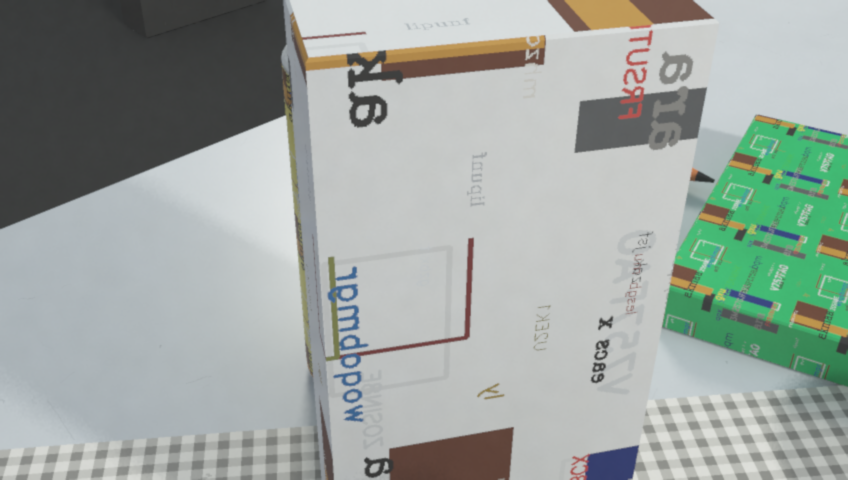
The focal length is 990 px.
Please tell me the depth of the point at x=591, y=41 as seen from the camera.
It's roughly 21.4 centimetres from the lens.
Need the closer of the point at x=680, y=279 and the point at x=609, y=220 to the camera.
The point at x=609, y=220 is closer to the camera.
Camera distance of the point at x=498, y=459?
28.5 centimetres.
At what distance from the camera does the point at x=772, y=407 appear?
It's roughly 36.7 centimetres from the lens.
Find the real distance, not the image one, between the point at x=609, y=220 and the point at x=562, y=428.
About 7.1 centimetres.
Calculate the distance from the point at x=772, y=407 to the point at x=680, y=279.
Best guess: 6.0 centimetres.
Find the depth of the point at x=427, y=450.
I'd say 27.6 centimetres.
